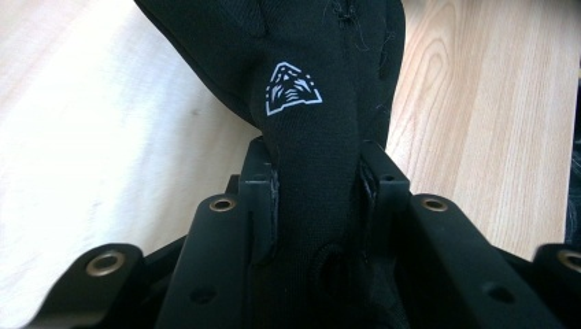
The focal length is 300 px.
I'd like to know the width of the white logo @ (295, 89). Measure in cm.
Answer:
1.5 cm
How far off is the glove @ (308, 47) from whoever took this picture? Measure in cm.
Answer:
9.5 cm
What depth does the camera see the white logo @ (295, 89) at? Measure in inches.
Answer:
3.6 in
